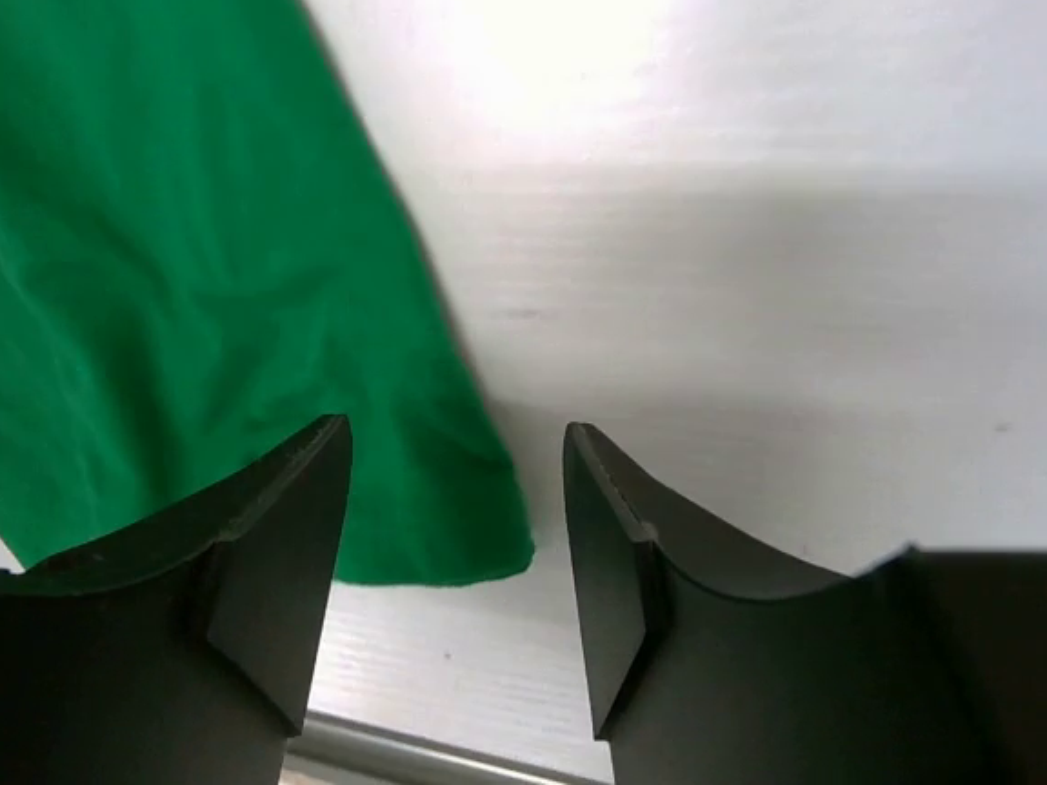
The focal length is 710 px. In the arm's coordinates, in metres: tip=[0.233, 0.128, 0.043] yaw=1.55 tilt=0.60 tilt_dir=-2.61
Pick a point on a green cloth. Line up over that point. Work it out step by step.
Green cloth: pixel (162, 262)
Going straight down, the gripper lands at: (501, 382)
Error right in the picture ≈ -0.095 m
Error up in the picture ≈ 0.024 m
Picture right, in the arm's axes = (cos(yaw), sin(yaw)) = (cos(1.55), sin(1.55)) = (0.021, 1.000)
Picture up, in the arm's axes = (-sin(yaw), cos(yaw)) = (-1.000, 0.021)
Move = error right × picture right + error up × picture up = -0.095 × (0.021, 1.000) + 0.024 × (-1.000, 0.021) = (-0.026, -0.094) m
Goal = tip + move = (0.233, 0.128) + (-0.026, -0.094) = (0.207, 0.034) m
Length of the move = √((-0.026)² + (-0.094)²) = 0.098 m
Lined up before the move (within 0.02 m)? 0.098 ≥ 0.02, so no
